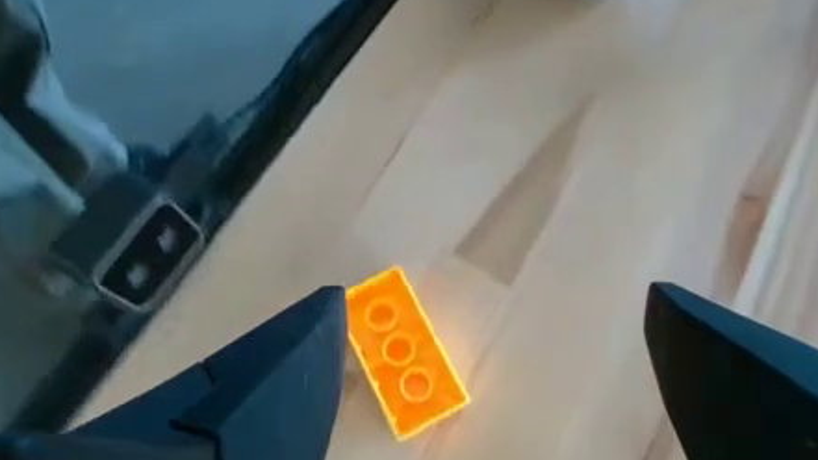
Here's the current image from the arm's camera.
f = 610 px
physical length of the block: 64 mm
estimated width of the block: 33 mm
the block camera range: 248 mm
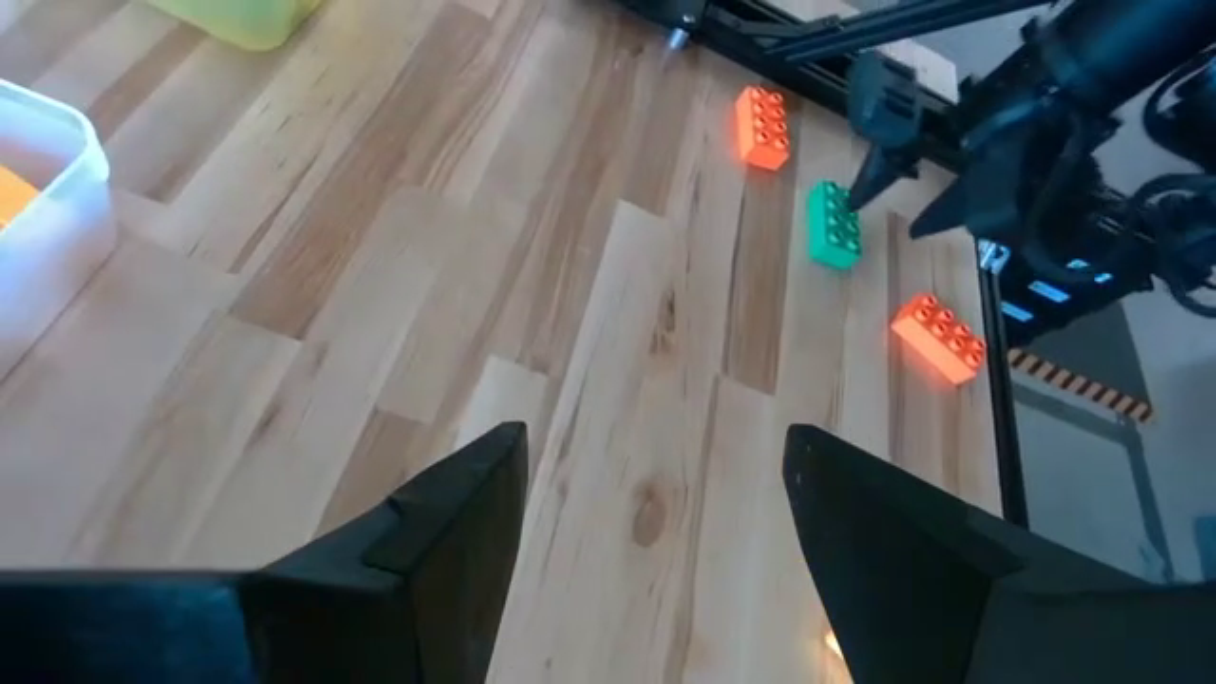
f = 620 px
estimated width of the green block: 39 mm
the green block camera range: 448 mm
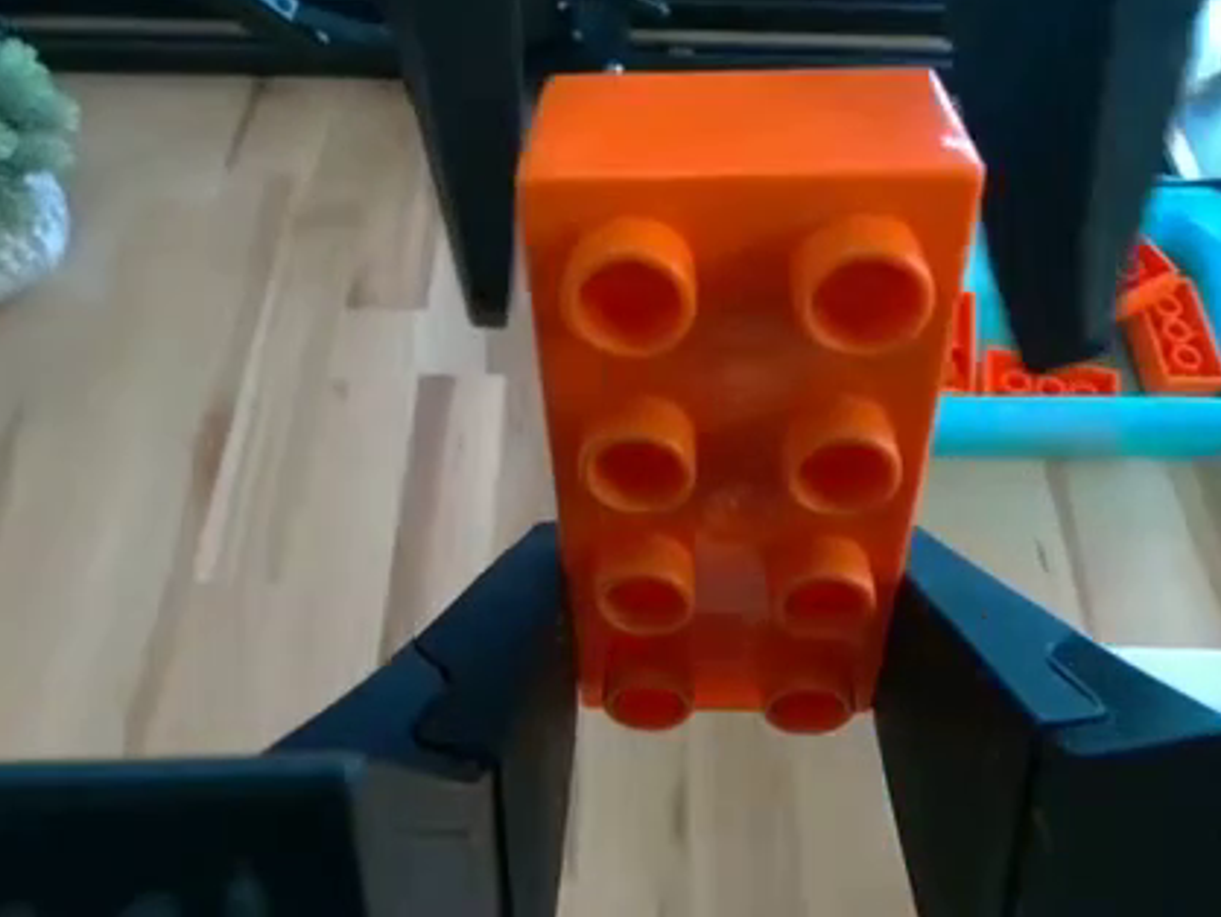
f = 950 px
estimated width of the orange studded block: 31 mm
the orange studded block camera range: 74 mm
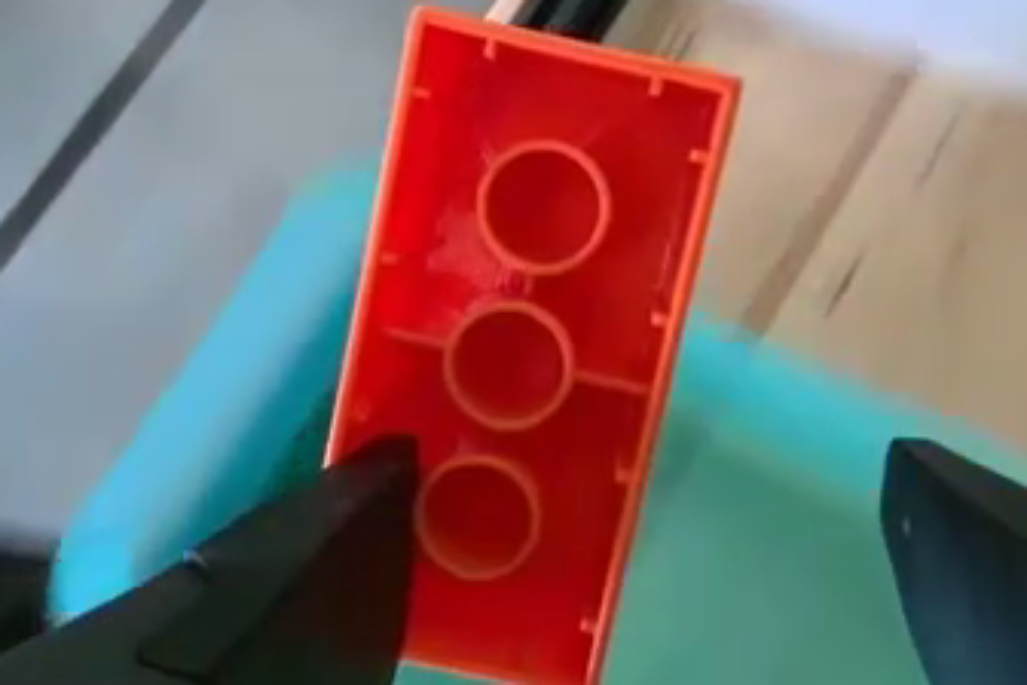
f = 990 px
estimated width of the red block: 35 mm
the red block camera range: 107 mm
